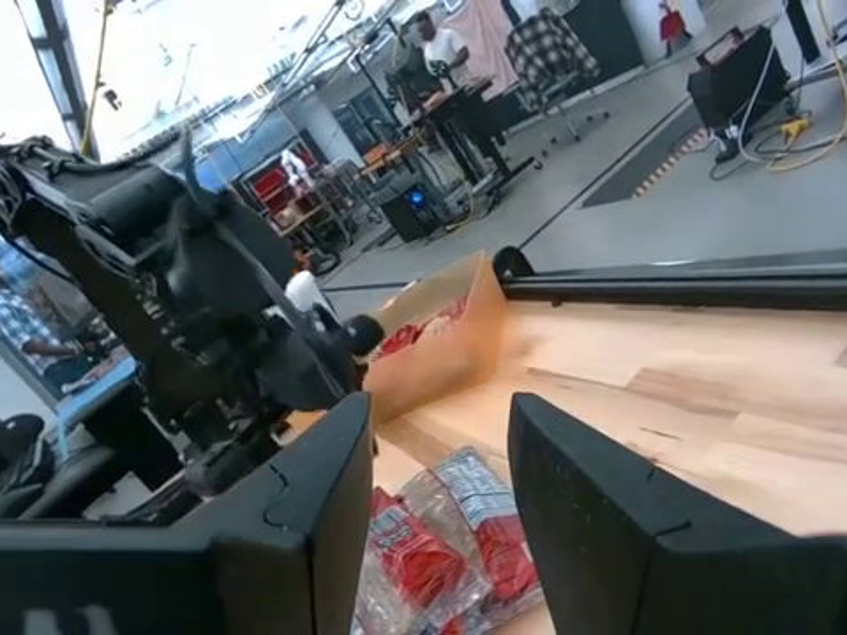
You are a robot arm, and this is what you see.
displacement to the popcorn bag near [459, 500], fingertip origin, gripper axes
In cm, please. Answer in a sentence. It's 3.6 cm to the right, 18.9 cm down and 21.9 cm forward.
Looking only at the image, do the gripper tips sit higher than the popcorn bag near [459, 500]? Yes.
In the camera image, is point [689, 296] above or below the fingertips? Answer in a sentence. In the camera image, point [689, 296] is above the fingertips.
